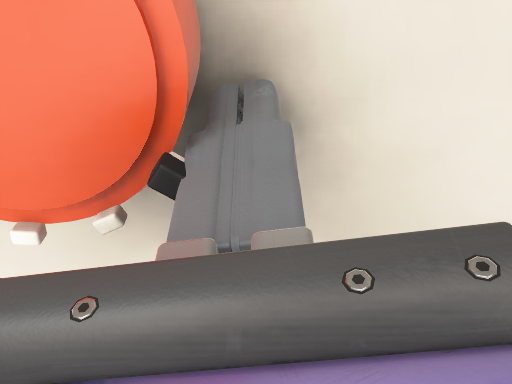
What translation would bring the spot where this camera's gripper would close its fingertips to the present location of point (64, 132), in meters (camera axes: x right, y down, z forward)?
(-0.045, 0.013, -0.047)

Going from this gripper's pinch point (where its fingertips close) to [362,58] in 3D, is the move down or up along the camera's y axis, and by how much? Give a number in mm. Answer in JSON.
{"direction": "up", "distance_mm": 19}

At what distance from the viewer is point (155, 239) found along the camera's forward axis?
182 millimetres

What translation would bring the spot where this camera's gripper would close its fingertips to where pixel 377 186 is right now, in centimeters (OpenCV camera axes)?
(5.3, 2.5, 2.0)

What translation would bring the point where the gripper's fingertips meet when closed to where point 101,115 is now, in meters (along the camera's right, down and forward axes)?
(-0.035, 0.009, -0.049)

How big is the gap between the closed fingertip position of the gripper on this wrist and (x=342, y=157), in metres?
0.042

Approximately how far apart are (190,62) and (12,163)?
0.175 feet

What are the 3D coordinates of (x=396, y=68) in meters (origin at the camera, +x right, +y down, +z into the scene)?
(0.050, -0.044, 0.146)

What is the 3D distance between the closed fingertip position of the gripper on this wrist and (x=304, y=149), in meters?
0.026

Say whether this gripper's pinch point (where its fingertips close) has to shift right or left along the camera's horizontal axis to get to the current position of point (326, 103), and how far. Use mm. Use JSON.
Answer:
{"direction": "right", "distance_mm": 29}

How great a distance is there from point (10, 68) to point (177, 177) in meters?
0.045

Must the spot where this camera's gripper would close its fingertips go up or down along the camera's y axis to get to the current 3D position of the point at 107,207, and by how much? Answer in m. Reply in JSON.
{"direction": "down", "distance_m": 0.032}

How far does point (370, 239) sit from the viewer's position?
0.067 meters

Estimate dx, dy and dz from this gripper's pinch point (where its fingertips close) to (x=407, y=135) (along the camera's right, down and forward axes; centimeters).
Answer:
(6.1, 0.6, 0.9)

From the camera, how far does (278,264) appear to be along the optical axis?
2.61 inches

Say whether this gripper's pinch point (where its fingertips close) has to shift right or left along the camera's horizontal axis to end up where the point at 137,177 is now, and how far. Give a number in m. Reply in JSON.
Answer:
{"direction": "left", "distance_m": 0.030}

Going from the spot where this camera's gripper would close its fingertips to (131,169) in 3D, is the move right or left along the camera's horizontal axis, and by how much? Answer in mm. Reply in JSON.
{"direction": "left", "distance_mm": 31}

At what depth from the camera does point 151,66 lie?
0.096m

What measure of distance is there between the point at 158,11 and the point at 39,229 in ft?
0.232

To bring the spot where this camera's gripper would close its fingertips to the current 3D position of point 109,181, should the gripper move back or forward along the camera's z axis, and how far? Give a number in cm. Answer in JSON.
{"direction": "back", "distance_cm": 4.0}
